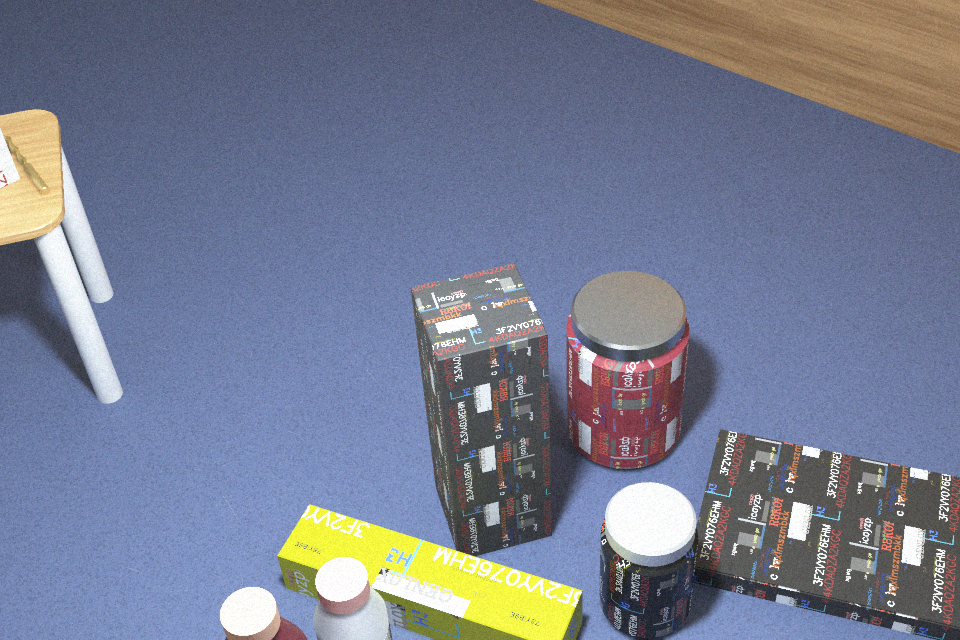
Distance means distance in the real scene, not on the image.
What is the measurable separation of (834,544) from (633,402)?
164 mm

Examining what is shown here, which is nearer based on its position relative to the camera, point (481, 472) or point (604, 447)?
point (481, 472)

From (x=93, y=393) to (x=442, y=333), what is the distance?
391 mm

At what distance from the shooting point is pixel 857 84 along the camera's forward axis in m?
1.186

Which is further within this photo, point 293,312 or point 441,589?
point 293,312

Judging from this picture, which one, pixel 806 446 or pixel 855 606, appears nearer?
pixel 855 606

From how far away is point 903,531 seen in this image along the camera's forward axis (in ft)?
2.746

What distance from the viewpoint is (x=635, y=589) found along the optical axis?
768 millimetres

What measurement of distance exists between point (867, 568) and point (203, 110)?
0.804 meters

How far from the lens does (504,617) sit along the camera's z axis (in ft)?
2.560

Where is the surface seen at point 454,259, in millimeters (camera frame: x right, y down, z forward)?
(-22, -53, 1088)

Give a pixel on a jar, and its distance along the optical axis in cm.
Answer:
[647, 559], 74.7 cm

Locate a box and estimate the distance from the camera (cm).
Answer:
(486, 407), 76.0 cm

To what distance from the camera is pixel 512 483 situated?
32.21 inches

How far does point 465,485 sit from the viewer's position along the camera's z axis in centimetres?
80.6

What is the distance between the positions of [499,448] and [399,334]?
10.13 inches

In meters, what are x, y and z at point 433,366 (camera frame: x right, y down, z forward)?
(-0.028, 0.028, 0.746)

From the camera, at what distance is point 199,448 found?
0.947 meters

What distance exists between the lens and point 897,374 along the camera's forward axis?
96.3 cm
